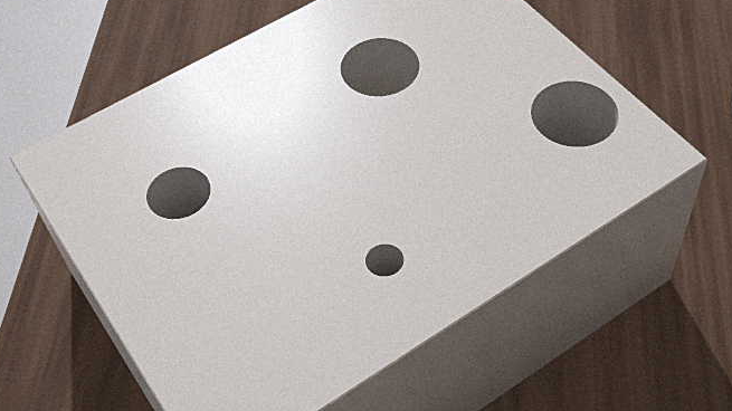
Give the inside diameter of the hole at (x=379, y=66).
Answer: 3 centimeters
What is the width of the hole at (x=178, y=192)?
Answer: 2 centimeters
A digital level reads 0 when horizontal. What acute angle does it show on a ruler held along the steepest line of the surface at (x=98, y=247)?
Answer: 0°
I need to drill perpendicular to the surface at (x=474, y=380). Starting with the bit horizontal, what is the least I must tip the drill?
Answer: 0°
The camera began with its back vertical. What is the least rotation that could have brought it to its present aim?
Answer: 54°
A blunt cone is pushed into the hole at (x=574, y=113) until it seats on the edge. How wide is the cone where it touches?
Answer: 3 centimeters
